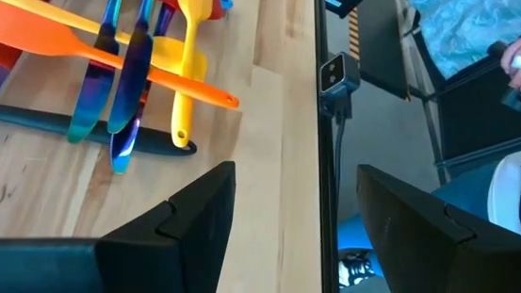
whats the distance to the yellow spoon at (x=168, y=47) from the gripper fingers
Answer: The yellow spoon at (x=168, y=47) is 23.9 cm away.
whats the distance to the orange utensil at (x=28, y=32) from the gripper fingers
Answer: The orange utensil at (x=28, y=32) is 24.9 cm away.
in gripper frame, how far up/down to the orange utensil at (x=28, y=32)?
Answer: It's 4.4 cm up.
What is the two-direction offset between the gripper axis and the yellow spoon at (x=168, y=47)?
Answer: The gripper should go 10.7 cm left and 2.6 cm up.
